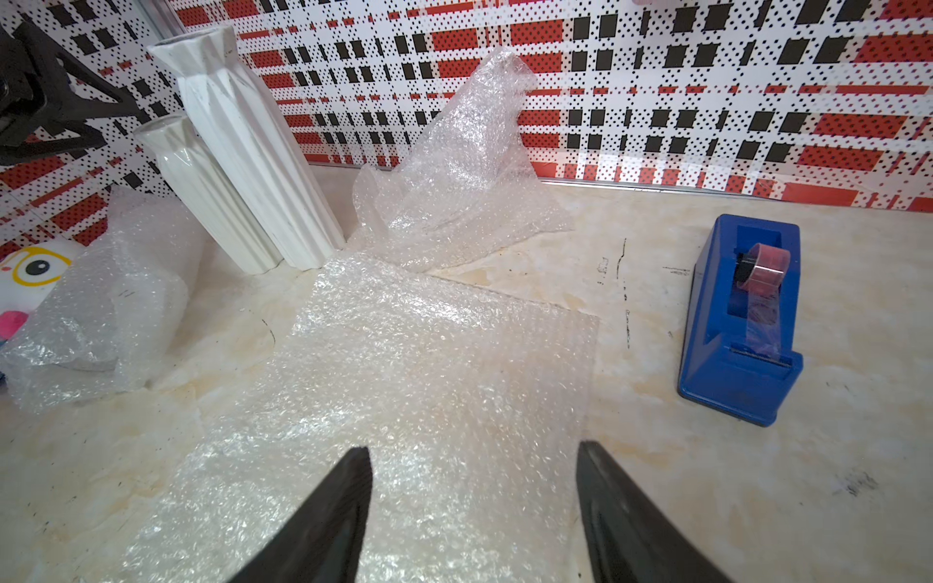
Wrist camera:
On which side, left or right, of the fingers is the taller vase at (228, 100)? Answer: left
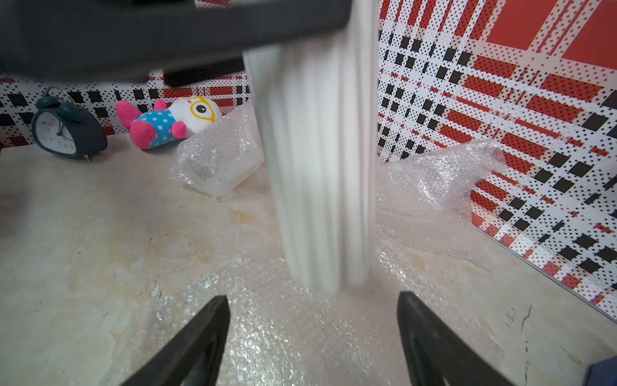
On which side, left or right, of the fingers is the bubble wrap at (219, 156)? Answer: left
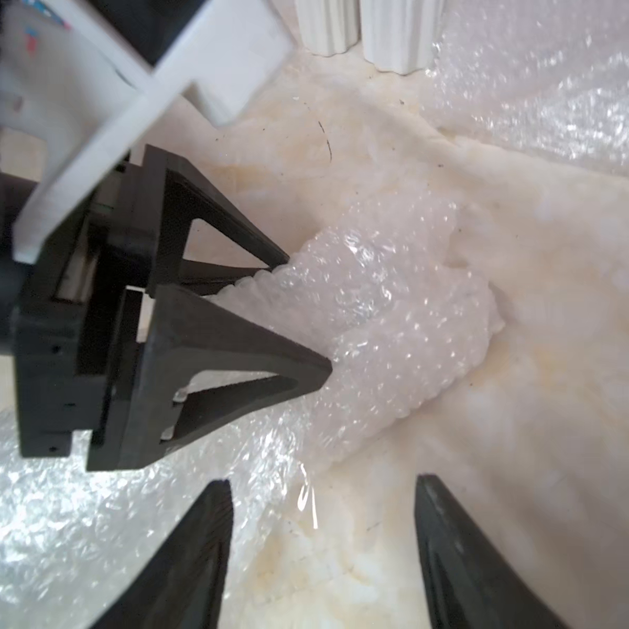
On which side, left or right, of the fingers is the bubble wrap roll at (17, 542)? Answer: left
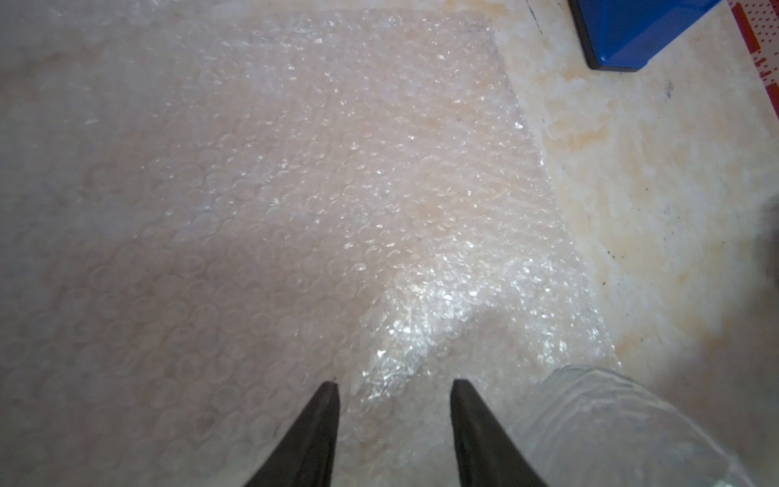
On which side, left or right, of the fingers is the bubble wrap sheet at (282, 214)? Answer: left
